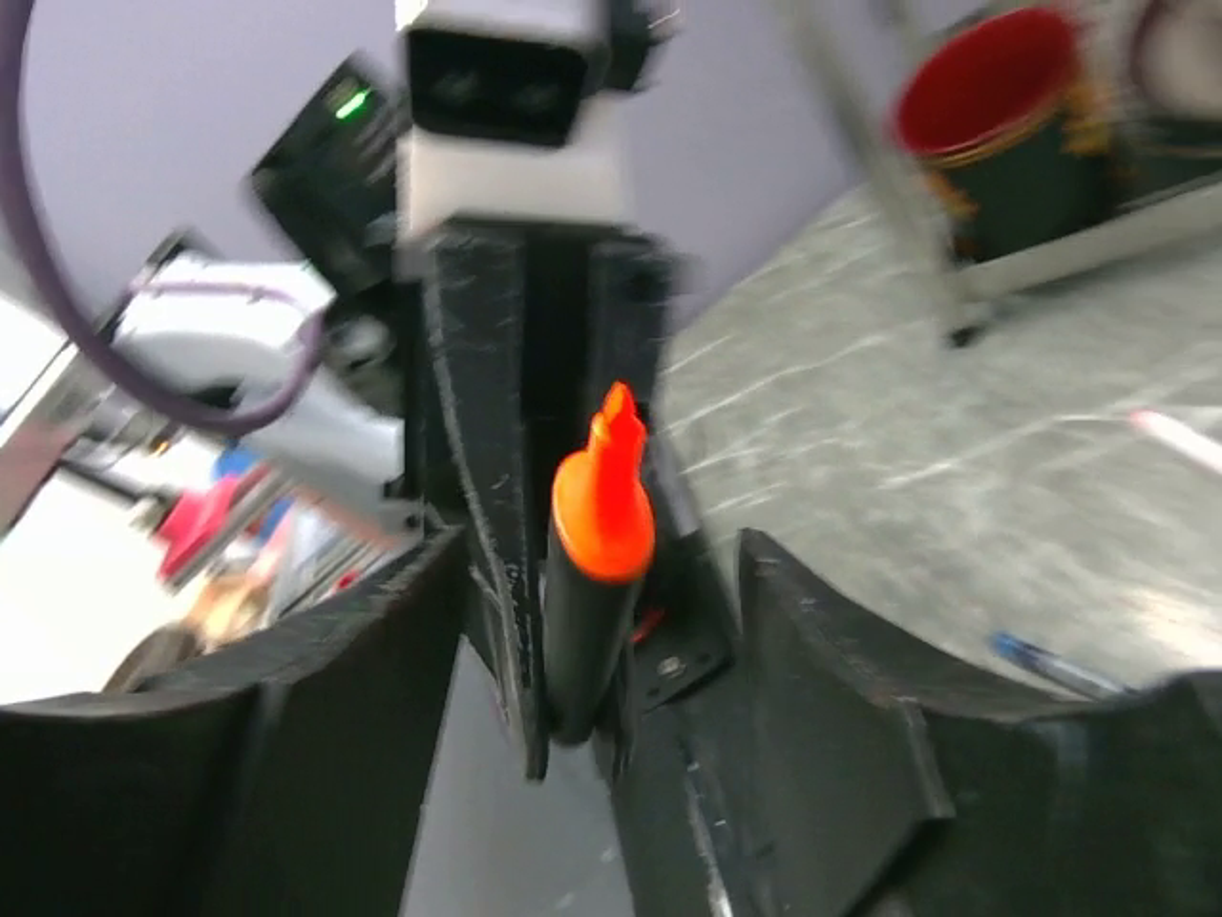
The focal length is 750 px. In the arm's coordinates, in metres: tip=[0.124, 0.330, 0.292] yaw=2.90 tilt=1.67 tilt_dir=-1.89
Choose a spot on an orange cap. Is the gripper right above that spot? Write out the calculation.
Orange cap: at (600, 501)
Going straight down, the gripper lands at: (1054, 899)
Offset right in the picture ≈ 0.015 m (as if seen from straight overhead; perspective puts the point's pixel left of the landing spot)
Offset up in the picture ≈ -0.009 m (as if seen from straight overhead; perspective puts the point's pixel above the landing spot)
Picture right, in the arm's axes = (cos(yaw), sin(yaw)) = (cos(2.90), sin(2.90)) = (-0.971, 0.239)
Picture up, in the arm's axes = (-sin(yaw), cos(yaw)) = (-0.239, -0.971)
Move = offset right × picture right + offset up × picture up = 0.015 × (-0.971, 0.239) + (-0.009) × (-0.239, -0.971) = (-0.012, 0.012) m
Target = tip + move = (0.124, 0.330) + (-0.012, 0.012) = (0.112, 0.342) m
Distance to move = √((-0.012)² + 0.012²) = 0.017 m
Lined up (within 0.02 m)? 0.017 < 0.02, so yes
